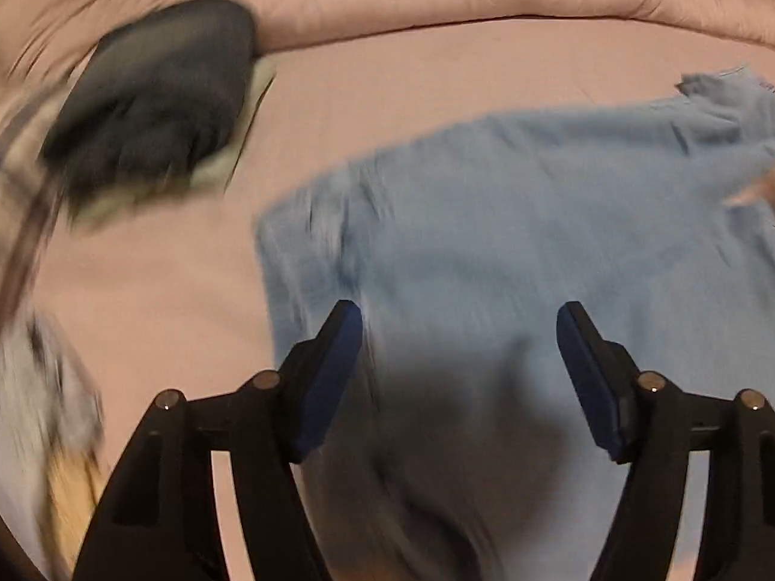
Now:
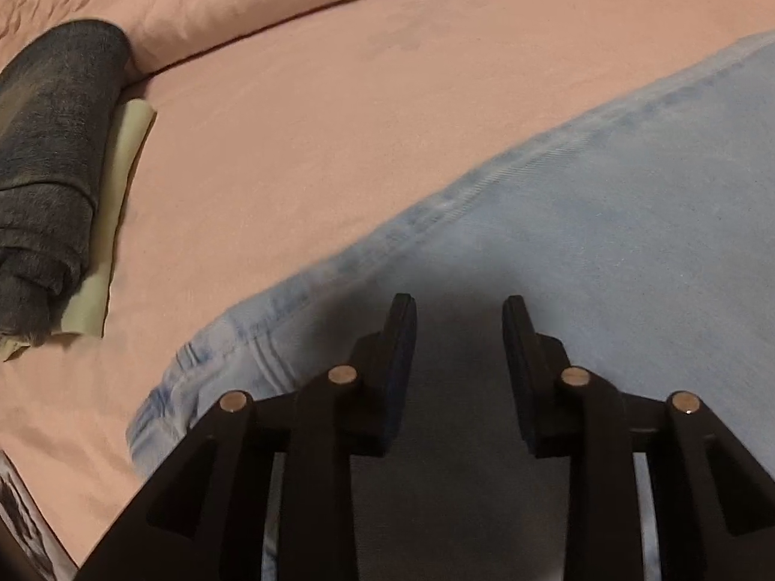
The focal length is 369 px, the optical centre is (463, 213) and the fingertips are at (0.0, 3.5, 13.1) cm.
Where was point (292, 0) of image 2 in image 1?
[378, 22]
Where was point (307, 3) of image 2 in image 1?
[388, 25]
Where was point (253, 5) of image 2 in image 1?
[351, 20]
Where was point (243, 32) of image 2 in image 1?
[339, 37]
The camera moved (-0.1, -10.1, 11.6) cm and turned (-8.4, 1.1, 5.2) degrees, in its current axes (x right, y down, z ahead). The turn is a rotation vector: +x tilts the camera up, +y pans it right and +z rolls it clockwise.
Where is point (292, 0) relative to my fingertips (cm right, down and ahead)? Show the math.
In image 1: (378, 22)
Lens distortion: too large to triangulate
Depth by eye ≈ 20.6 cm
Right of the camera ≈ -11.9 cm
Down from the camera ≈ -14.9 cm
From the fingertips = (right, down, depth) - fingertips = (-11.9, -14.9, 20.6) - (0.0, 3.5, 13.1) = (-11.9, -18.4, 7.5) cm
Between the fingers? no
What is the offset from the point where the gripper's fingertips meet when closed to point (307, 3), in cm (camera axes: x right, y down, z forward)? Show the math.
In image 1: (388, 25)
Lens distortion: too large to triangulate
Depth by eye ≈ 21.3 cm
Right of the camera ≈ -11.0 cm
Down from the camera ≈ -14.9 cm
From the fingertips = (right, down, depth) - fingertips = (-11.0, -14.9, 21.3) - (0.0, 3.5, 13.1) = (-11.0, -18.4, 8.2) cm
Between the fingers? no
